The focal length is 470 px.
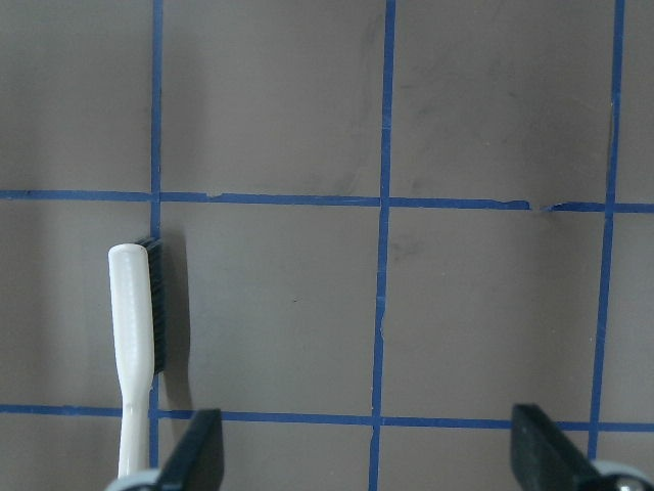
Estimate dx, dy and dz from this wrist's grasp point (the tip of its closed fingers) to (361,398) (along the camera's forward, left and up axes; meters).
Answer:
(0.355, -0.020, -0.110)

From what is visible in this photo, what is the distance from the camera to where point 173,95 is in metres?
0.496

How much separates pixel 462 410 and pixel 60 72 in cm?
56.2

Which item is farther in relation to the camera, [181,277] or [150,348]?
[181,277]

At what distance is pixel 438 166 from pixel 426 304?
0.147 meters

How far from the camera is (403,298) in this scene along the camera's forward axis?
507mm

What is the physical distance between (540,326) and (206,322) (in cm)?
35.9

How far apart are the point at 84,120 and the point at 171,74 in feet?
0.346

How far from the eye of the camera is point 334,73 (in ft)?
1.616

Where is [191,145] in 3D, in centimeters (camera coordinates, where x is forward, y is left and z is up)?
(50.0, 15.0, 10.2)

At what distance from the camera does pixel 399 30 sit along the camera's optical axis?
489 millimetres

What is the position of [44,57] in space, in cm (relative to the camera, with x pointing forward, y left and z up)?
(49.6, 30.5, 19.5)

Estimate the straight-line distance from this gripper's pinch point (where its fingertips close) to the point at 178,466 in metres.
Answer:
0.068

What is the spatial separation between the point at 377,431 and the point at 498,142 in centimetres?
33.6

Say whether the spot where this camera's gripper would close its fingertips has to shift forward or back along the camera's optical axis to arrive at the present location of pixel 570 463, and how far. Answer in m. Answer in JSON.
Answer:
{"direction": "back", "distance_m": 0.049}

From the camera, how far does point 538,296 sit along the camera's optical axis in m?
0.505

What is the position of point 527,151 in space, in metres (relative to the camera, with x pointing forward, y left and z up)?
(0.495, -0.204, 0.095)

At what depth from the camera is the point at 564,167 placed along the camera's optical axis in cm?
49.6

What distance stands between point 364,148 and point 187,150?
187mm

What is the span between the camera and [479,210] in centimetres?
50.0

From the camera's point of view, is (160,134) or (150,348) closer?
(150,348)

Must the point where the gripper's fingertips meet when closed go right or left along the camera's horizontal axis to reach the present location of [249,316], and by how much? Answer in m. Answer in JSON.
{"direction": "left", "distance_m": 0.101}

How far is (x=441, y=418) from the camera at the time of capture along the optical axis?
1.690 feet

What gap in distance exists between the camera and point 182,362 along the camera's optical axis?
0.516 metres
